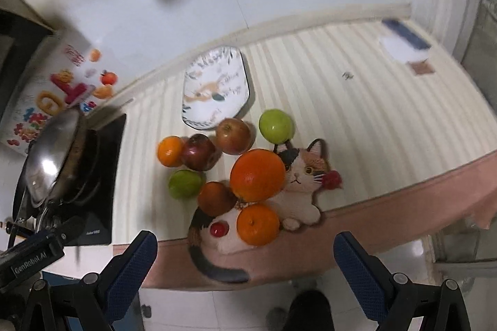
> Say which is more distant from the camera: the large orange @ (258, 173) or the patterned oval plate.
patterned oval plate
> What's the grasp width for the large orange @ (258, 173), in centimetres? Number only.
8.0
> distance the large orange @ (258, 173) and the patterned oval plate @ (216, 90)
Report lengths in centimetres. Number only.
27.3
